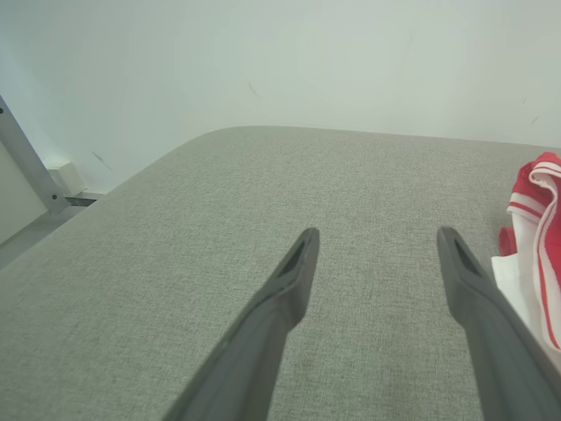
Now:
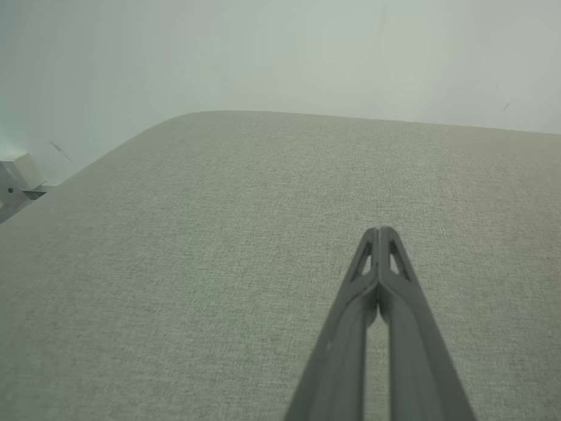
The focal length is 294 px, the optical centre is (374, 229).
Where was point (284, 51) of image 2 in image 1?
[314, 68]
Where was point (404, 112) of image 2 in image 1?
[430, 127]
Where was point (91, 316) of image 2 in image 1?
[131, 333]
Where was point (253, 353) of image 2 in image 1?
[285, 378]
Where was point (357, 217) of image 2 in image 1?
[387, 239]
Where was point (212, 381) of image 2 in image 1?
hidden
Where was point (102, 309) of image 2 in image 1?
[142, 326]
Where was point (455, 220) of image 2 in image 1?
[487, 244]
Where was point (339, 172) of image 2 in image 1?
[368, 192]
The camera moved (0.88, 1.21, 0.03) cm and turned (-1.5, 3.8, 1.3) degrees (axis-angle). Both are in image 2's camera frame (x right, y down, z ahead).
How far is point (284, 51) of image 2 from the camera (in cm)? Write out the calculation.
Same point in image 1: (314, 68)
Lens distortion: small
Without the rotation = (314, 68) rotated by (1.5, -3.8, -1.3) degrees = (288, 57)
Disparity in y = 57 − 51 = 6 px, too small to triangulate
Depth by eye ≈ 55.6 cm
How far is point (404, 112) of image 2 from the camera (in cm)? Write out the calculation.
Same point in image 1: (430, 127)
Lens distortion: small
Without the rotation = (430, 127) rotated by (1.5, -3.8, -1.3) degrees = (408, 118)
Disparity in y = 118 − 112 = 6 px, too small to triangulate
Depth by eye ≈ 62.5 cm
